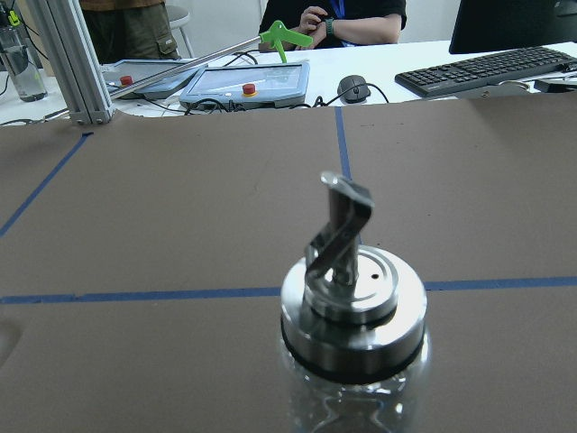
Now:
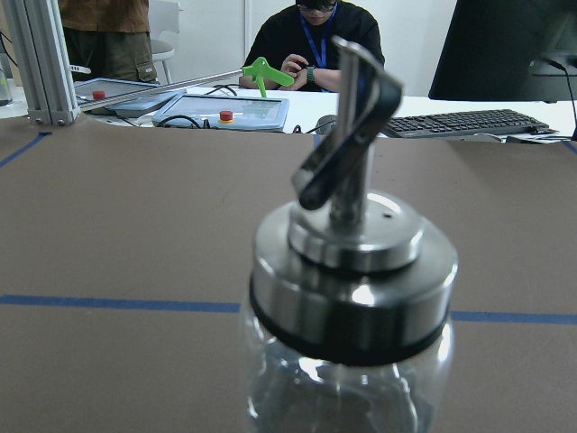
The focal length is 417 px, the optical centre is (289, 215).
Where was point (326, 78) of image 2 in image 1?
[346, 29]
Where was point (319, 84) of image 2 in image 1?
[339, 36]
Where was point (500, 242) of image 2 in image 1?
[517, 207]
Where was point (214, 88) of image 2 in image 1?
[234, 57]
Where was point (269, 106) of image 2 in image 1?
[290, 72]
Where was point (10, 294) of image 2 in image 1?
[89, 293]
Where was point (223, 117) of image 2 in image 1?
[246, 91]
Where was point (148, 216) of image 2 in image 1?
[191, 210]
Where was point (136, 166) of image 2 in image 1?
[173, 159]
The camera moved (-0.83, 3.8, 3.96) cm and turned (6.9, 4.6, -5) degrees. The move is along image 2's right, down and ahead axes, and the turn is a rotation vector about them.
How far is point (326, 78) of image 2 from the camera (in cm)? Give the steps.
Match in image 1: (346, 29)
Lens distortion: small
Without the rotation = (346, 29) rotated by (-6.9, -4.6, 5) degrees = (323, 92)
Parallax in y = 92 − 78 = 14 px
Pixels from centre = 92 − 215 = -123 px
Depth = (focal length × move down − pixels from centre × move ahead) / parallax = (417 × 3.8 − (-123) × 3.96) / 14 = (1584.6 − (-487.08)) / 14 = 2071.68 / 14 = 148.0 cm
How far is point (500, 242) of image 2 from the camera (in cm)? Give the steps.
Match in image 1: (517, 207)
Lens distortion: small
Without the rotation = (517, 207) rotated by (-6.9, -4.6, 5) degrees = (474, 275)
Parallax in y = 275 − 242 = 33 px
Pixels from centre = 275 − 215 = 60 px
Depth = (focal length × move down − pixels from centre × move ahead) / parallax = (417 × 3.8 − 60 × 3.96) / 33 = (1584.6 − 237.6) / 33 = 1347 / 33 = 40.8 cm
